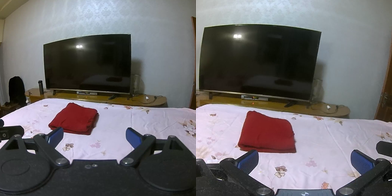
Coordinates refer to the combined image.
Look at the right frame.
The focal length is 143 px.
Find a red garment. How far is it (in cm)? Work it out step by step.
Position in the image: (267, 133)
Edges: (241, 130), (294, 134)
Size in pixels = sqrt((294 - 241)**2 + (134 - 130)**2) = 53 px
Physical size ~ 24.8 cm
Depth = focal length * physical size / size in pixels = 143 * 24.8 / 53 = 66.9 cm
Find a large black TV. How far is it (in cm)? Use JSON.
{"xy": [260, 62], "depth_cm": 122.3}
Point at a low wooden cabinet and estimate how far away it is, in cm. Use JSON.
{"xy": [267, 103], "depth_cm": 133.9}
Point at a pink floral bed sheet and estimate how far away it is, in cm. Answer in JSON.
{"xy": [333, 137], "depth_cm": 72.4}
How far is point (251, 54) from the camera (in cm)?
118.3
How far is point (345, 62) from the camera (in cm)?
156.8
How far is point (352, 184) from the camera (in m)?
0.068
